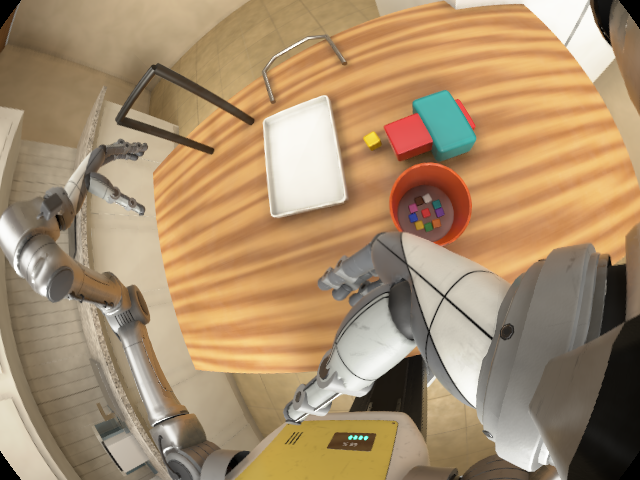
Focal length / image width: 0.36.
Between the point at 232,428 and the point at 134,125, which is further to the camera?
the point at 232,428

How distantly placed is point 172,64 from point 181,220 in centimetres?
321.0

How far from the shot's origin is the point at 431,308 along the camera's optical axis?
0.208 ft

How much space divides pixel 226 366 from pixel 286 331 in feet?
0.82

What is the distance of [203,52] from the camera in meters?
1.80

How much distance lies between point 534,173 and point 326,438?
554 millimetres

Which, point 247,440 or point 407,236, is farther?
point 247,440

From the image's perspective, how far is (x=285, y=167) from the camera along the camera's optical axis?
0.44m

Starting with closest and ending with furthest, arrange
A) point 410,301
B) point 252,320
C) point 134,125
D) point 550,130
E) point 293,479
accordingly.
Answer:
point 410,301 < point 293,479 < point 550,130 < point 134,125 < point 252,320

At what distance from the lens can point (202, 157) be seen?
1.786ft

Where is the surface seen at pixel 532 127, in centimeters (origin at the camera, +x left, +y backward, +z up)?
(-38.3, -25.4, 20.3)

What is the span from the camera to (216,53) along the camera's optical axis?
5.556 feet

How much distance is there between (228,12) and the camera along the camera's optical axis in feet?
5.42

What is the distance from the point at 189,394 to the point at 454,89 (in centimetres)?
193.9

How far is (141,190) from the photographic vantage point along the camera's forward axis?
1.35 m

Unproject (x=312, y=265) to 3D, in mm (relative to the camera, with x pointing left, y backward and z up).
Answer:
(14, -420, -47)

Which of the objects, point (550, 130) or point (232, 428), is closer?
point (550, 130)

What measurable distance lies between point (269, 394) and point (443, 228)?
1.70 meters

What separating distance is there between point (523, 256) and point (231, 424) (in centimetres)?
202.0

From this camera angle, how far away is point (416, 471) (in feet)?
0.50

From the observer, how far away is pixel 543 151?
0.25 m

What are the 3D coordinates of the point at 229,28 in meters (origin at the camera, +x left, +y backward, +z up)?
(1.006, -1.657, 2.351)

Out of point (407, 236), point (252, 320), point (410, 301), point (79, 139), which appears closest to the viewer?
point (410, 301)
